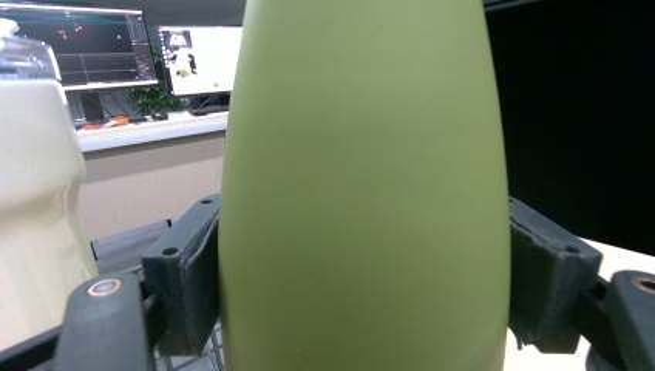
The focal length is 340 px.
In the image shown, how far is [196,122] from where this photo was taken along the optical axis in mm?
1482

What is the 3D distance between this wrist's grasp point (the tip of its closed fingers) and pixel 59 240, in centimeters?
15.0

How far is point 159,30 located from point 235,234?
1.96m

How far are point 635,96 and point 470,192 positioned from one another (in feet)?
3.48

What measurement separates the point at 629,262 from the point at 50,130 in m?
0.57

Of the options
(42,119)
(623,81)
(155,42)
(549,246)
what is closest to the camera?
(549,246)

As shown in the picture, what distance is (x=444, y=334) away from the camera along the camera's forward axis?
6.0 cm

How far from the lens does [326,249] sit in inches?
2.29

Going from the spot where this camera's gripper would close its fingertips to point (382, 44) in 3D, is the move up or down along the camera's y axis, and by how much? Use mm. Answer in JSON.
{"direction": "up", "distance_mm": 32}

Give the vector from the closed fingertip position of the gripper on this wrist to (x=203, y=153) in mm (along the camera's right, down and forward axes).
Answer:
(-584, -155, 1431)

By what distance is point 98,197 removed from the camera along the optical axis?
4.319 feet

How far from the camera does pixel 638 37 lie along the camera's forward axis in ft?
2.57

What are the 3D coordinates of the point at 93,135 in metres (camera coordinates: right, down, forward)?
(-0.890, -0.192, 1.264)

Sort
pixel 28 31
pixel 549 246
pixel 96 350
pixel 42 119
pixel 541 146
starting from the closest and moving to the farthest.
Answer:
1. pixel 96 350
2. pixel 549 246
3. pixel 42 119
4. pixel 541 146
5. pixel 28 31

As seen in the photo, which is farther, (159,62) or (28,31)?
(159,62)

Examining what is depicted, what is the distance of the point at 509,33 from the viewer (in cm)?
99.8

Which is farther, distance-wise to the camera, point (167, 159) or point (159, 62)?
point (159, 62)

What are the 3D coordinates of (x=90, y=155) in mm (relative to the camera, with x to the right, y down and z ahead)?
(-904, -116, 1268)

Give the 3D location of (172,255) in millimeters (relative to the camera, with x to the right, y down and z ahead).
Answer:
(-32, 14, 68)

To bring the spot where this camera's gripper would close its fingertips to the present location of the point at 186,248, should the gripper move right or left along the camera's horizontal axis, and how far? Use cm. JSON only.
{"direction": "left", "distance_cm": 4.0}

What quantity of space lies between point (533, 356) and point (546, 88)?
919mm

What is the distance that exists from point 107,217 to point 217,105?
34.10 inches

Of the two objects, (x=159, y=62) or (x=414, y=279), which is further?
(x=159, y=62)

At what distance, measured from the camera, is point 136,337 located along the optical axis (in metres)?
0.05

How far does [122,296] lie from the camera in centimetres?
6.1

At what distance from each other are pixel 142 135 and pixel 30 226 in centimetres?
135.5

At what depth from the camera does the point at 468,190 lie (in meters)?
0.06
